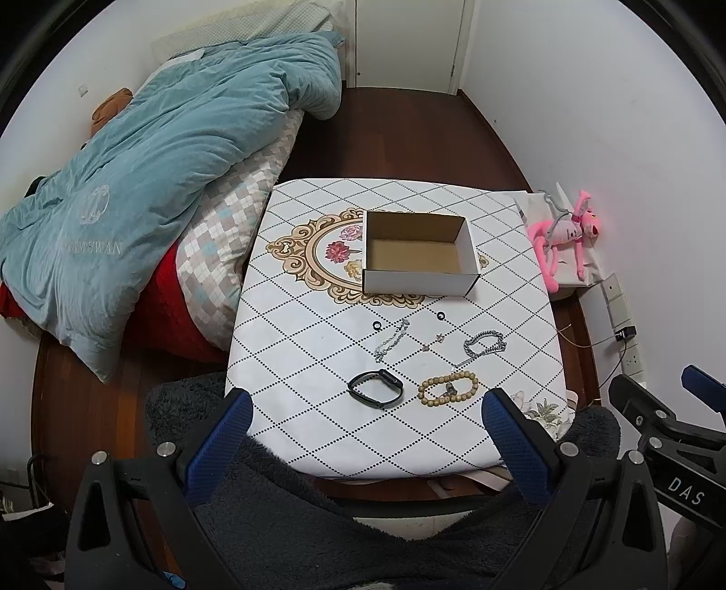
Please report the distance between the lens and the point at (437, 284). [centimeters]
Approximately 42.8 centimeters

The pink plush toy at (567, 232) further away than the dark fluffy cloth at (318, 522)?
Yes

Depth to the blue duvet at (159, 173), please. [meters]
Approximately 0.361 meters

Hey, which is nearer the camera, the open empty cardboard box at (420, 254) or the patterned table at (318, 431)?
The patterned table

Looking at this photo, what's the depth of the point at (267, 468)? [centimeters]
Approximately 30.1 centimeters

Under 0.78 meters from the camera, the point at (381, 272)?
Yes

